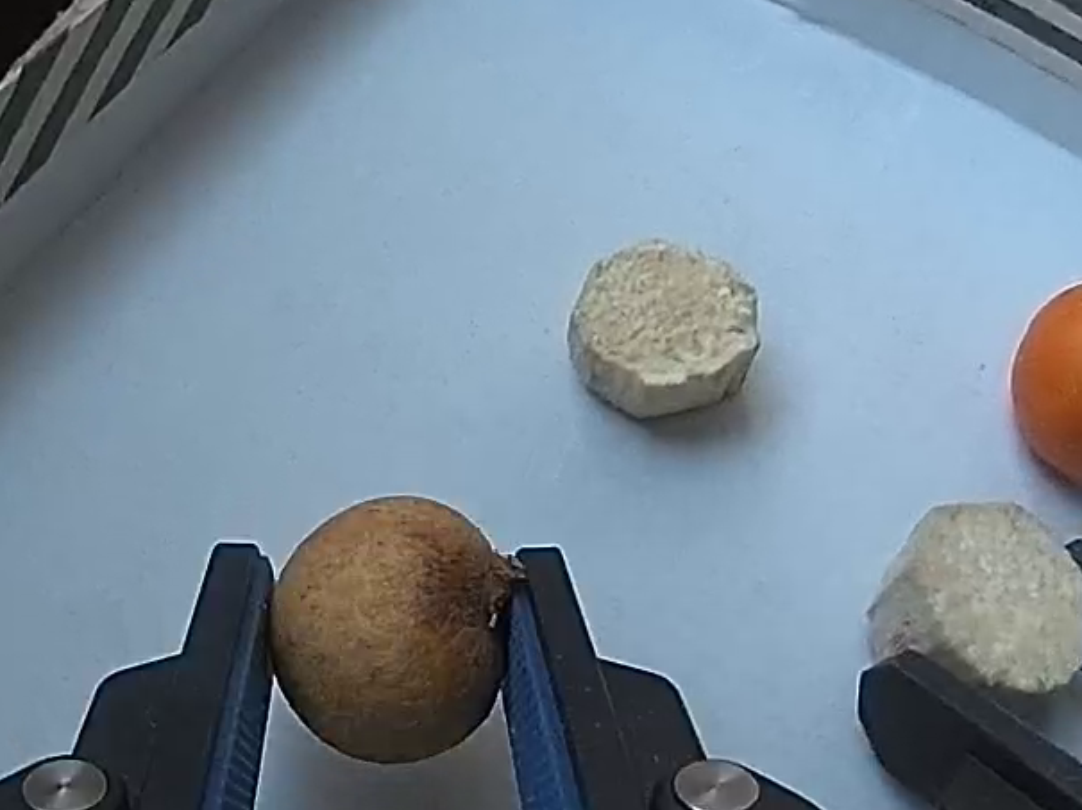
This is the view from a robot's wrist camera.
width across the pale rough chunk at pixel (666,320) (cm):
3
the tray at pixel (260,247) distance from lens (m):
0.18
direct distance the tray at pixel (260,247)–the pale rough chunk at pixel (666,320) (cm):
7
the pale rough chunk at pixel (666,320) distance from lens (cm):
16
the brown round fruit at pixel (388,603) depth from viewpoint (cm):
11
